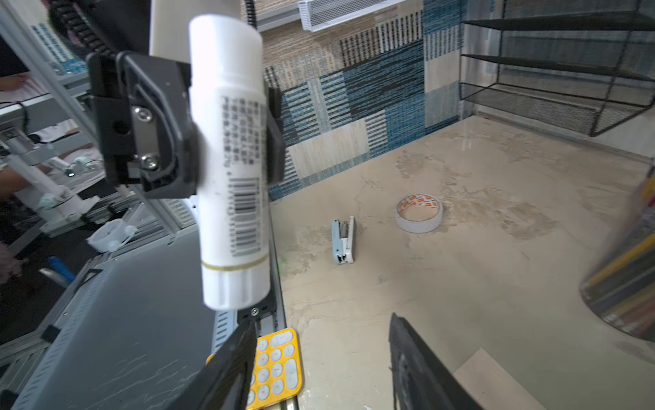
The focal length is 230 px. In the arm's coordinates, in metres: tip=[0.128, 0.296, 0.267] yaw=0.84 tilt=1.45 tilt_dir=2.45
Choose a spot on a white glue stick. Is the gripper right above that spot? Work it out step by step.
White glue stick: pixel (230, 160)
Going straight down, the gripper lands: below the picture
Offset right in the picture ≈ -0.012 m
Offset up in the picture ≈ 0.020 m
Picture right, in the arm's axes = (cos(yaw), sin(yaw)) = (cos(0.84), sin(0.84)) = (0.667, 0.745)
Picture up, in the arm's axes = (-sin(yaw), cos(yaw)) = (-0.745, 0.667)
Move = offset right * picture right + offset up * picture up = -0.012 * (0.667, 0.745) + 0.020 * (-0.745, 0.667) = (-0.023, 0.004) m
Target = tip + move = (0.128, 0.296) + (-0.023, 0.004) = (0.105, 0.300) m
Distance to move = sqrt((-0.023)^2 + 0.004^2) = 0.023 m
Lined up (within 0.02 m)? 0.023 >= 0.02, so no
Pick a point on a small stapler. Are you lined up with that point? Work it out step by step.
Small stapler: pixel (343, 239)
Going straight down, the gripper lands: below the picture
Offset right in the picture ≈ -0.018 m
Offset up in the picture ≈ 0.285 m
Picture right, in the arm's axes = (cos(yaw), sin(yaw)) = (cos(0.84), sin(0.84)) = (0.667, 0.745)
Picture up, in the arm's axes = (-sin(yaw), cos(yaw)) = (-0.745, 0.667)
Move = offset right * picture right + offset up * picture up = -0.018 * (0.667, 0.745) + 0.285 * (-0.745, 0.667) = (-0.224, 0.177) m
Target = tip + move = (0.128, 0.296) + (-0.224, 0.177) = (-0.096, 0.473) m
Distance to move = sqrt((-0.224)^2 + 0.177^2) = 0.285 m
Lined up (within 0.02 m)? 0.285 >= 0.02, so no
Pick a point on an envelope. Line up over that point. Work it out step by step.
Envelope: pixel (496, 379)
Going straight down, the gripper lands: below the picture
Offset right in the picture ≈ 0.136 m
Offset up in the picture ≈ 0.059 m
Picture right, in the arm's axes = (cos(yaw), sin(yaw)) = (cos(0.84), sin(0.84)) = (0.667, 0.745)
Picture up, in the arm's axes = (-sin(yaw), cos(yaw)) = (-0.745, 0.667)
Move = offset right * picture right + offset up * picture up = 0.136 * (0.667, 0.745) + 0.059 * (-0.745, 0.667) = (0.047, 0.141) m
Target = tip + move = (0.128, 0.296) + (0.047, 0.141) = (0.175, 0.437) m
Distance to move = sqrt(0.047^2 + 0.141^2) = 0.149 m
Lined up to begin with (within 0.02 m)? 0.149 >= 0.02, so no
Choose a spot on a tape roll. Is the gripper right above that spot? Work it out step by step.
Tape roll: pixel (419, 213)
Going straight down, the gripper lands: below the picture
Offset right in the picture ≈ 0.145 m
Offset up in the picture ≈ 0.339 m
Picture right, in the arm's axes = (cos(yaw), sin(yaw)) = (cos(0.84), sin(0.84)) = (0.667, 0.745)
Picture up, in the arm's axes = (-sin(yaw), cos(yaw)) = (-0.745, 0.667)
Move = offset right * picture right + offset up * picture up = 0.145 * (0.667, 0.745) + 0.339 * (-0.745, 0.667) = (-0.156, 0.334) m
Target = tip + move = (0.128, 0.296) + (-0.156, 0.334) = (-0.028, 0.630) m
Distance to move = sqrt((-0.156)^2 + 0.334^2) = 0.369 m
Lined up (within 0.02 m)? 0.369 >= 0.02, so no
